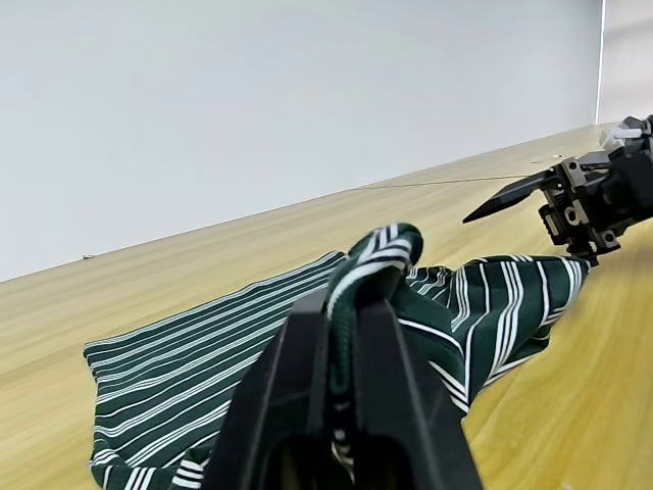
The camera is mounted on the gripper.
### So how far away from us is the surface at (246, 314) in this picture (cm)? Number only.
32.3

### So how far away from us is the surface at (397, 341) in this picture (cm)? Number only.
6.6

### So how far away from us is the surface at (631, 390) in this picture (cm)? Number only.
17.1

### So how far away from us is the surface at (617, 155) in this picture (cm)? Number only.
23.4

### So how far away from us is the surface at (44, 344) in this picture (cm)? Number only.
33.8

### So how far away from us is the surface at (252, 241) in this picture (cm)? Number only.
60.1

